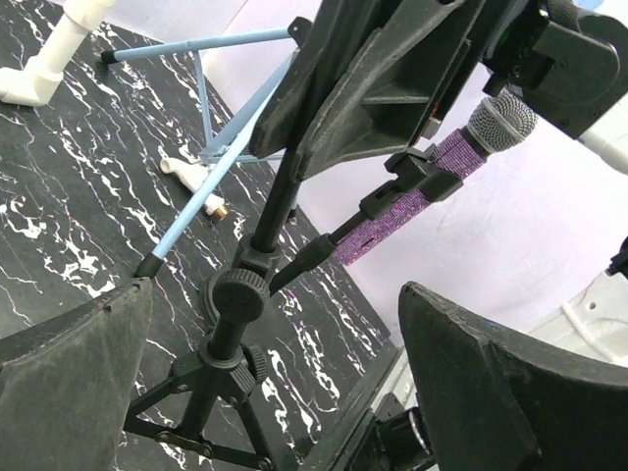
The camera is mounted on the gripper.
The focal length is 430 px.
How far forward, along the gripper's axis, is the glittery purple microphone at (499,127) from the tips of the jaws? 21.6 cm.
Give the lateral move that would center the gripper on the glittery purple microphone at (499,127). Right 18.6 cm.
